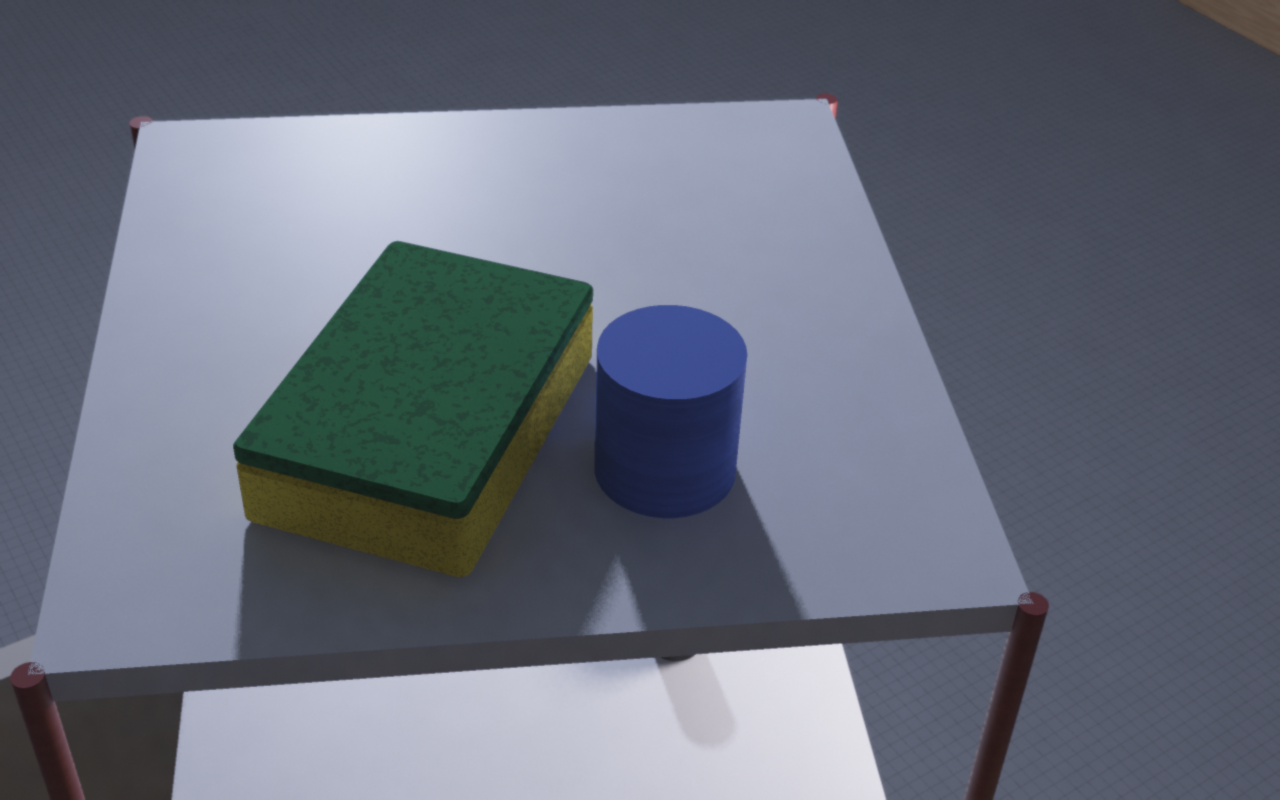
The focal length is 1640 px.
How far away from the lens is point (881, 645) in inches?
79.75

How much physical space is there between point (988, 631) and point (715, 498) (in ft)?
0.275

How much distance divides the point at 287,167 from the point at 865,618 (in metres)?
0.283

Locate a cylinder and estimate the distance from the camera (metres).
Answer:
(668, 410), 0.437 metres

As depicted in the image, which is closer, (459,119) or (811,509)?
(811,509)

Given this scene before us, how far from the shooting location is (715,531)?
1.509 ft

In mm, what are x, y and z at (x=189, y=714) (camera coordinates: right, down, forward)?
(-174, 122, 632)

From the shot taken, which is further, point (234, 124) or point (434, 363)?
point (234, 124)

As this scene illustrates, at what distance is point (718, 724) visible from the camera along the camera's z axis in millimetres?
637

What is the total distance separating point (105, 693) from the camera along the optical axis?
1.381 feet

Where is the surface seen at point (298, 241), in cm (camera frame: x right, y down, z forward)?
(-11.7, -5.4, 56.0)

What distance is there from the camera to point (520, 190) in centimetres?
58.8

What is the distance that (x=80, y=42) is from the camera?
10.193 ft

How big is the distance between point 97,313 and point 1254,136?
2.042m

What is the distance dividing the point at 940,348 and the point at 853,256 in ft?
6.417

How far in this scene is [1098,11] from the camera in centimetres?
334.7

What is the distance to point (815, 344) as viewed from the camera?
0.526 metres
